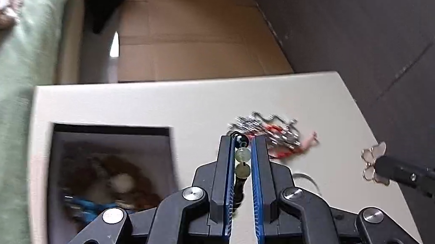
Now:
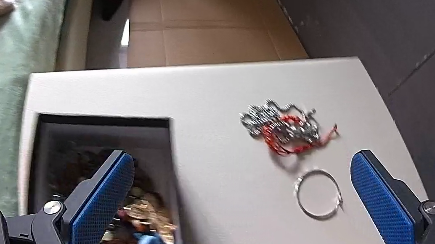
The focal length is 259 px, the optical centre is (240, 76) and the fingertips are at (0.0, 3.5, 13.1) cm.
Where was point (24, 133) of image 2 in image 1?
[34, 141]
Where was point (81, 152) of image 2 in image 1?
[90, 158]
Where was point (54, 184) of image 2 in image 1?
[65, 187]
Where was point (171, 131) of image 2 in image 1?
[171, 139]
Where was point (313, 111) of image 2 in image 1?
[294, 121]
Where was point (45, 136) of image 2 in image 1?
[57, 144]
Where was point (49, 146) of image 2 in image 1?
[60, 153]
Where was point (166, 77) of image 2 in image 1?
[163, 90]
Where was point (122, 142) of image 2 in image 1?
[126, 149]
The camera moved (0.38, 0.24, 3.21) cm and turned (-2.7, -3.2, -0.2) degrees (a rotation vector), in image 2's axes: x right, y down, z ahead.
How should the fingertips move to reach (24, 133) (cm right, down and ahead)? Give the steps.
Match in image 1: (34, 141)
Lens distortion: too large to triangulate
Depth ≈ 17.4 cm
Right of the camera ≈ -20.2 cm
Down from the camera ≈ 5.3 cm
Offset = (right, down, depth) - fingertips = (-20.2, 5.3, 17.4) - (0.0, 3.5, 13.1) = (-20.2, 1.8, 4.3) cm
Would the fingertips close on that exact spot? no
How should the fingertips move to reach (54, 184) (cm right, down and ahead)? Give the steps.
Match in image 1: (65, 187)
Lens distortion: too large to triangulate
Depth ≈ 14.0 cm
Right of the camera ≈ -13.6 cm
Down from the camera ≈ 7.9 cm
Offset = (right, down, depth) - fingertips = (-13.6, 7.9, 14.0) - (0.0, 3.5, 13.1) = (-13.6, 4.4, 0.9) cm
Would the fingertips close on that exact spot? no
